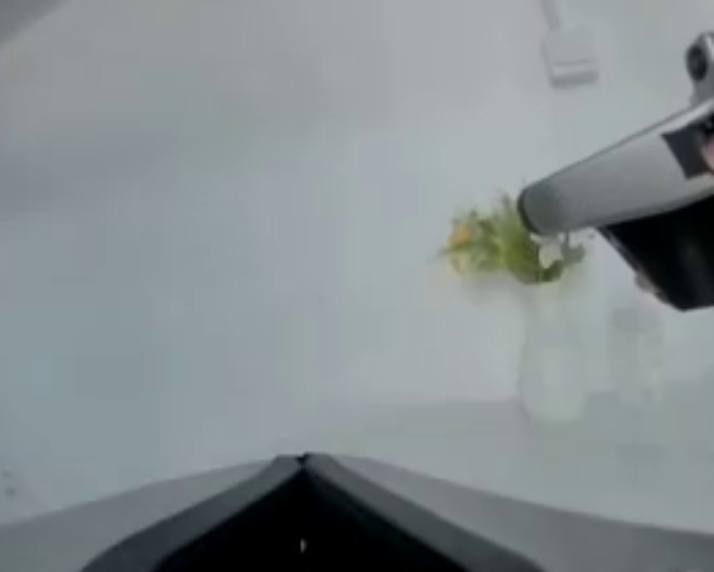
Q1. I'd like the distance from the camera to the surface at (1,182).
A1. The camera is 108.5 cm from the surface at (1,182).

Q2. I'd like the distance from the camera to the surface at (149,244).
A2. The camera is 90.9 cm from the surface at (149,244).

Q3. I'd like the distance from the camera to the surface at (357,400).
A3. The camera is 78.4 cm from the surface at (357,400).

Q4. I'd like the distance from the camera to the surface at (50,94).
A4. The camera is 101.9 cm from the surface at (50,94).

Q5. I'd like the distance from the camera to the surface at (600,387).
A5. The camera is 66.9 cm from the surface at (600,387).

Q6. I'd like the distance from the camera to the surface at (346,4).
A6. The camera is 77.6 cm from the surface at (346,4).

